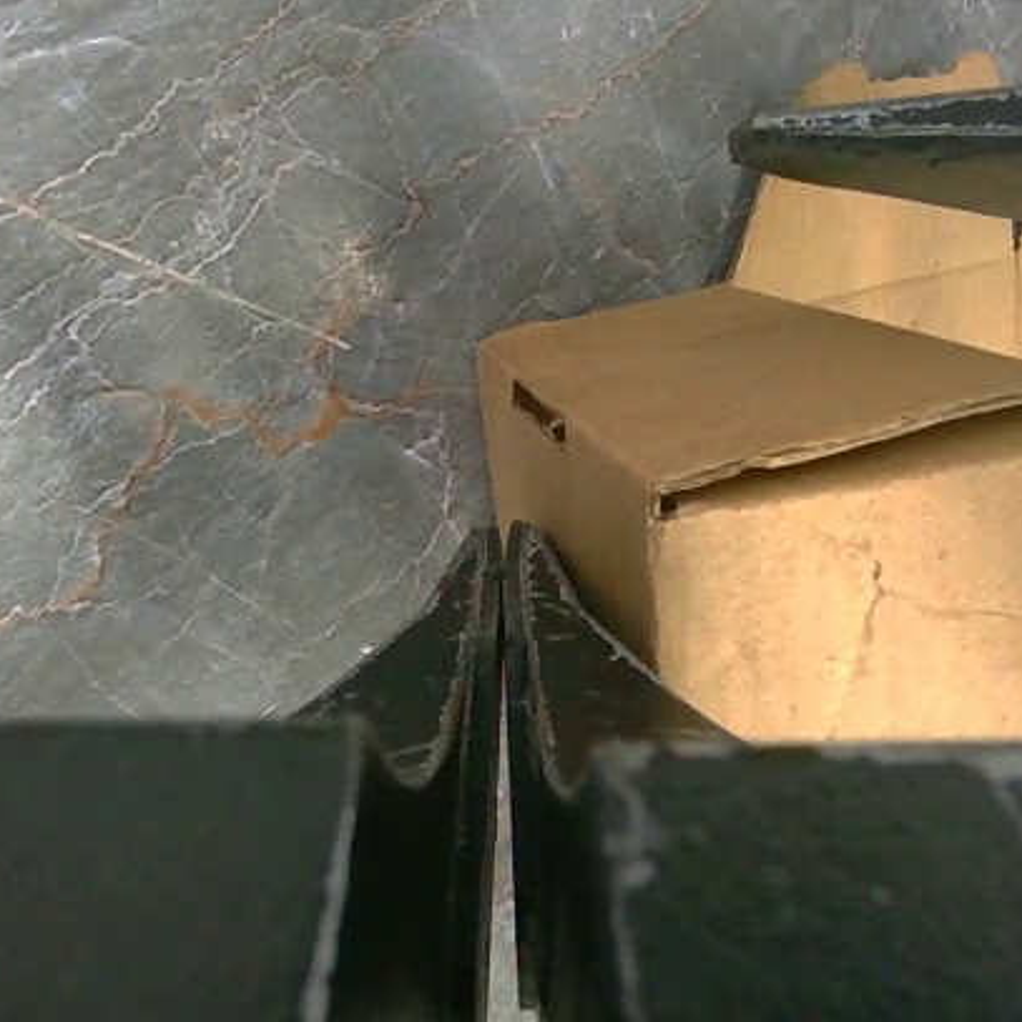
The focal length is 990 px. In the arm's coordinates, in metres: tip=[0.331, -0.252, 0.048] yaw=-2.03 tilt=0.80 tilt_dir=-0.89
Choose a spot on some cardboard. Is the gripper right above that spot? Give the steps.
Cardboard: pixel (827, 513)
Where the gripper would land: (421, 498)
Error right in the picture ≈ 0.013 m
Error up in the picture ≈ 0.017 m
Picture right, in the arm's axes = (cos(yaw), sin(yaw)) = (cos(-2.03), sin(-2.03)) = (-0.443, -0.896)
Picture up, in the arm's axes = (-sin(yaw), cos(yaw)) = (0.896, -0.443)
Move = error right × picture right + error up × picture up = 0.013 × (-0.443, -0.896) + 0.017 × (0.896, -0.443) = (0.009, -0.019) m
Target = tip + move = (0.331, -0.252) + (0.009, -0.019) = (0.340, -0.271) m
Distance to move = √(0.009² + (-0.019)²) = 0.021 m
Lined up (within 0.02 m)? 0.021 ≥ 0.02, so no
